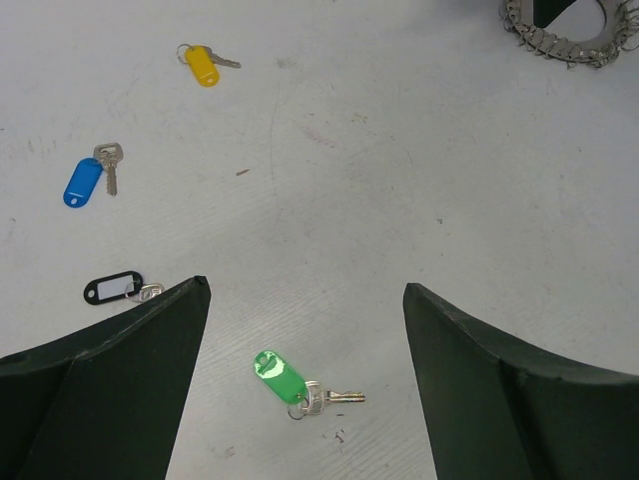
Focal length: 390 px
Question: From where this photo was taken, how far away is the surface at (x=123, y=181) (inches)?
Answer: 13.9 inches

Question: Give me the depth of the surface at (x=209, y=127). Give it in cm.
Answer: 37.4 centimeters

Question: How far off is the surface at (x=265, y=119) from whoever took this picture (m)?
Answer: 0.379 meters

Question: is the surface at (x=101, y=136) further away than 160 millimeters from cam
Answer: yes

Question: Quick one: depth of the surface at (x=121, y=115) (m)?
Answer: 0.373 meters

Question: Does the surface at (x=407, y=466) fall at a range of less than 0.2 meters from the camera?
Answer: no

